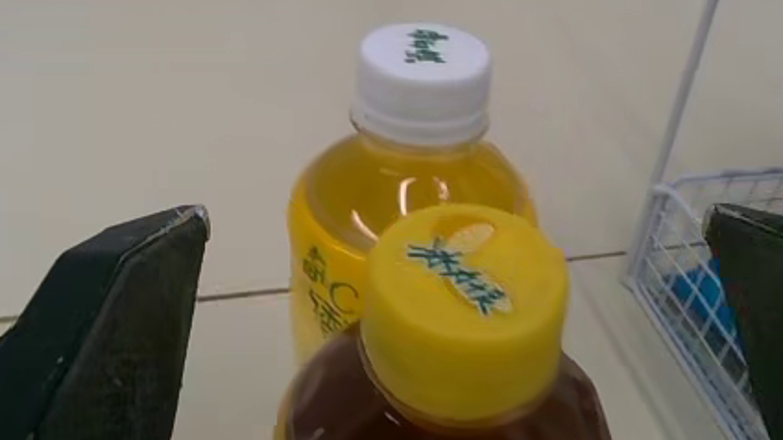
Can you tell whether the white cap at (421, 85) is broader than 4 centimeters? no
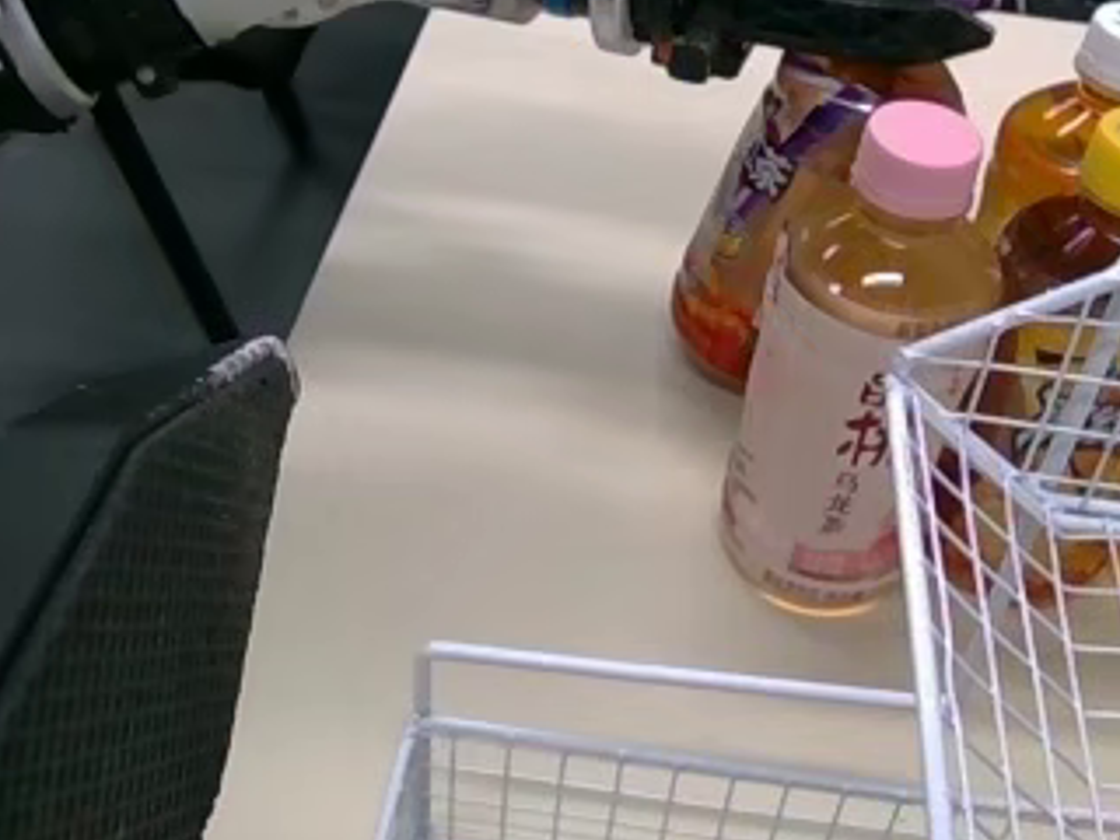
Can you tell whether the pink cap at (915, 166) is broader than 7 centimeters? no
